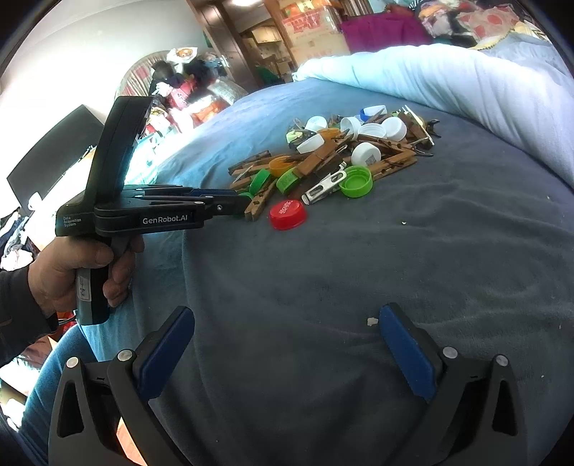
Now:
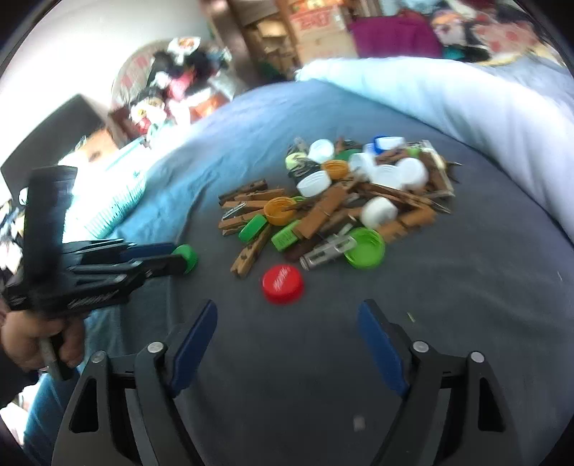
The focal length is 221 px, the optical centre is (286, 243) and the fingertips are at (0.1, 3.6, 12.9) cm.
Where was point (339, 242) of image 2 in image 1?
[333, 176]
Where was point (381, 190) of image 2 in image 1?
[366, 139]
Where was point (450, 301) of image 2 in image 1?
[436, 208]
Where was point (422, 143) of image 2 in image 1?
[403, 108]
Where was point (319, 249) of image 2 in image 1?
[317, 185]
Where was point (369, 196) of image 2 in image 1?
[357, 144]
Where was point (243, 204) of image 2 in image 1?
[250, 167]
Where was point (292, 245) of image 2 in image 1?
[294, 184]
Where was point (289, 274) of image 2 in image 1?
[292, 203]
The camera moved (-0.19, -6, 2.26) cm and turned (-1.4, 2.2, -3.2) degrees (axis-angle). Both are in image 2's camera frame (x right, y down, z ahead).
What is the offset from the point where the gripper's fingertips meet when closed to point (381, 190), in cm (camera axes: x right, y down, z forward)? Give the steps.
Same point in image 1: (366, 139)
Lens distortion: too large to triangulate
Estimated depth ≈ 17.3 cm
Right of the camera ≈ 8.1 cm
Down from the camera ≈ -4.5 cm
From the fingertips = (right, down, depth) − fingertips = (8.1, -4.5, 17.3) − (0.1, 3.6, 12.9) = (8.0, -8.1, 4.4) cm
Is that point where the fingertips would close? no
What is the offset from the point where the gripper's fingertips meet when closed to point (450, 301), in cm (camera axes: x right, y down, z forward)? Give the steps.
Same point in image 1: (436, 208)
Lens distortion: too large to triangulate
Estimated depth ≈ 11.3 cm
Right of the camera ≈ 10.9 cm
Down from the camera ≈ 3.9 cm
From the fingertips = (right, down, depth) − fingertips = (10.9, 3.9, 11.3) − (0.1, 3.6, 12.9) = (10.8, 0.3, -1.6) cm
Is that point where the fingertips would close? no
